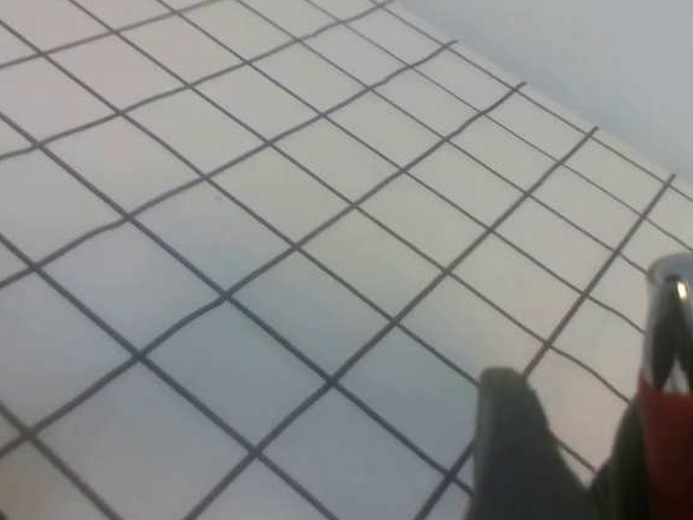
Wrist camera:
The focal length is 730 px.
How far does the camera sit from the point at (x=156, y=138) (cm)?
29.4 cm
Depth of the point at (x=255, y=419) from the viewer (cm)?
21.9 cm
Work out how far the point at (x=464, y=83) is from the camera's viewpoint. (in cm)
39.7 cm
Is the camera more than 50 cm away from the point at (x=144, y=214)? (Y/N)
N
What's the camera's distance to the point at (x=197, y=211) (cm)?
27.4 cm
